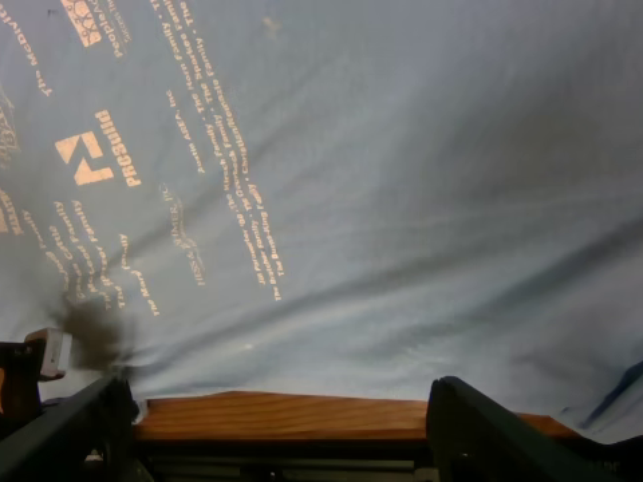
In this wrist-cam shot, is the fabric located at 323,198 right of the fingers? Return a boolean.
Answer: True
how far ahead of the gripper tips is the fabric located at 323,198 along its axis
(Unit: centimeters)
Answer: 18.1
